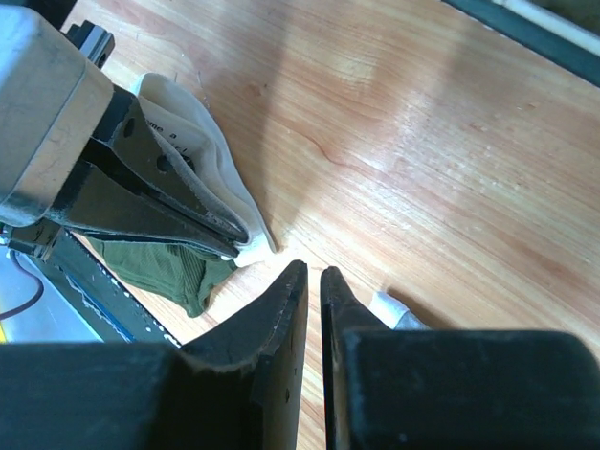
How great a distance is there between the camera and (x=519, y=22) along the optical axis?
9.8 centimetres

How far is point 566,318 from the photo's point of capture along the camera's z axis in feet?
0.523

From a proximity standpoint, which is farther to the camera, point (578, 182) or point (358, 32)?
point (358, 32)

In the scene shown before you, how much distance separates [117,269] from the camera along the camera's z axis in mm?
382

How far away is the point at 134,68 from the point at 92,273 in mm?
276

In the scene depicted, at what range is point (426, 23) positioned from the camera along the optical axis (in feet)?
0.518

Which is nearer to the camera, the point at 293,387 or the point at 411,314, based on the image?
the point at 293,387

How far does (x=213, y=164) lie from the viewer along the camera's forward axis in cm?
24.8

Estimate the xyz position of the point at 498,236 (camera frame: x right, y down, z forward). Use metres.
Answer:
(0.084, 0.005, 0.167)

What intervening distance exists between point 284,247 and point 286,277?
5.04 inches

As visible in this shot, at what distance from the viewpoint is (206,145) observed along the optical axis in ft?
0.799

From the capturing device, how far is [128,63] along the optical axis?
0.298 meters

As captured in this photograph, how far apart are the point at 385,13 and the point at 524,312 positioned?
14.0cm

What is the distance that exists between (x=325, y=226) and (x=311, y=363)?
0.346 feet

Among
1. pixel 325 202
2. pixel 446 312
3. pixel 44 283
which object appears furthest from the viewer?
pixel 44 283

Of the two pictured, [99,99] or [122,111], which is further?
[122,111]

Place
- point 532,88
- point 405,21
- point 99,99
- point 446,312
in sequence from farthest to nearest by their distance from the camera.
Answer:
point 446,312 > point 405,21 > point 532,88 > point 99,99

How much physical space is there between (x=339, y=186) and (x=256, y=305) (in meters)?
0.121

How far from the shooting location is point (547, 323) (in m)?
0.165

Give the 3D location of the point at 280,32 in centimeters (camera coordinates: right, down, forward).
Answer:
(-0.9, -9.6, 20.4)

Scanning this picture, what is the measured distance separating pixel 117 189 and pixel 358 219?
11.2 centimetres

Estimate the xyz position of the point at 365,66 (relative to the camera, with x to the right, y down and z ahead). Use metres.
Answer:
(0.029, -0.071, 0.181)

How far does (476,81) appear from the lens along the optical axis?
6.02 inches
